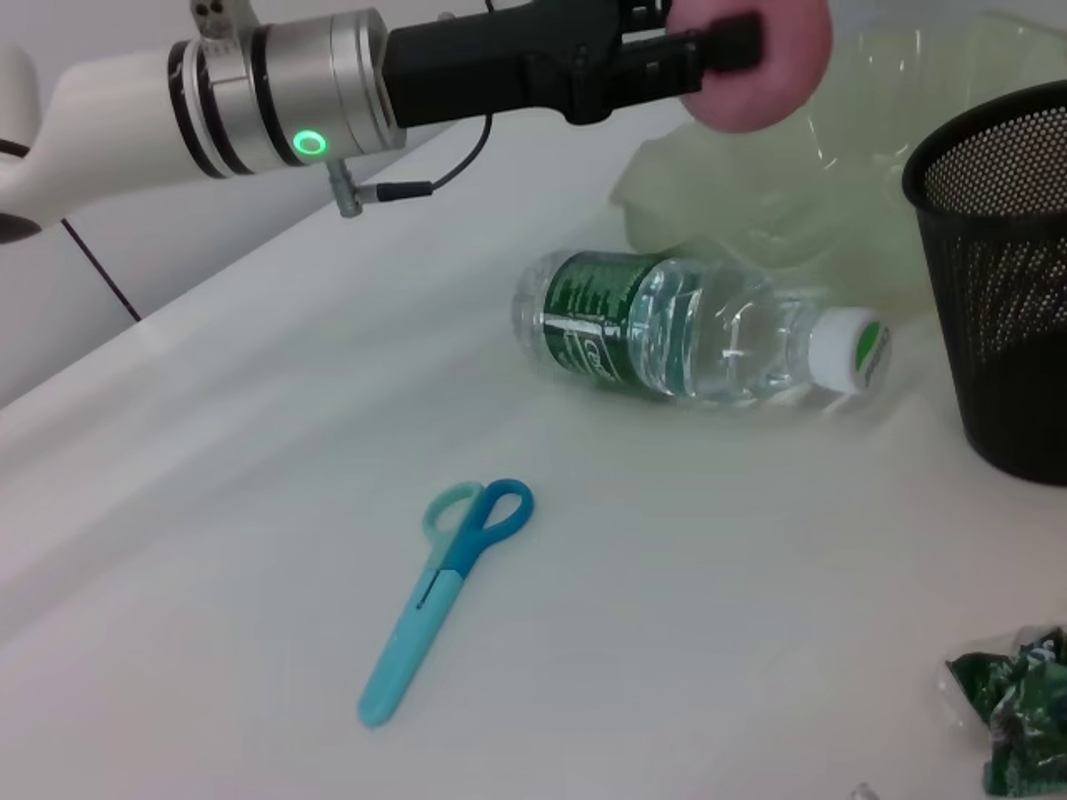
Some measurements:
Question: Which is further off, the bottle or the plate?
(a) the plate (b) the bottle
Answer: (a)

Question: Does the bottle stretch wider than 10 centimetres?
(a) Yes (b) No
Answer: (b)

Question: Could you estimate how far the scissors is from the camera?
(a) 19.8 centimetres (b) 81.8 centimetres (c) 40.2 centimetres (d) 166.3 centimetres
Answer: (c)

